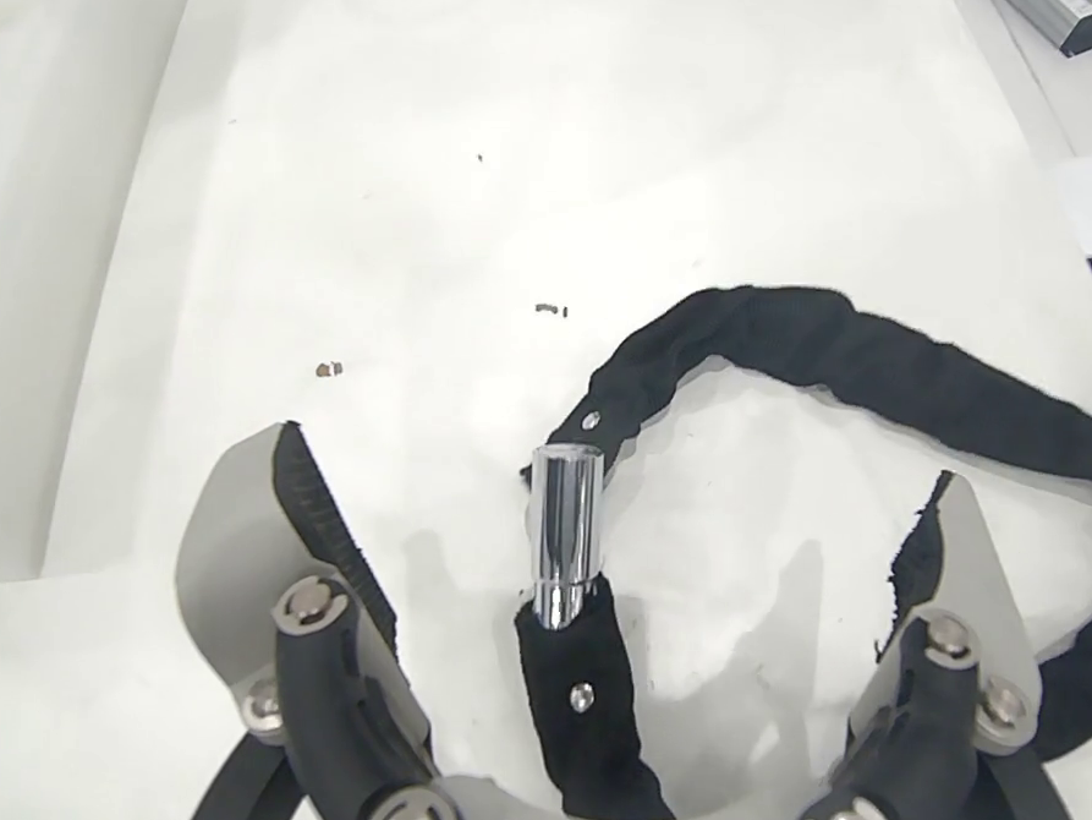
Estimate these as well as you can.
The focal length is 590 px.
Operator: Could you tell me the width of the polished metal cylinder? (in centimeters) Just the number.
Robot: 1.8
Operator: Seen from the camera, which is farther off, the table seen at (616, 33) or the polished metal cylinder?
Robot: table
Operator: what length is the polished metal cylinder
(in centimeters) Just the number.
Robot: 4.9
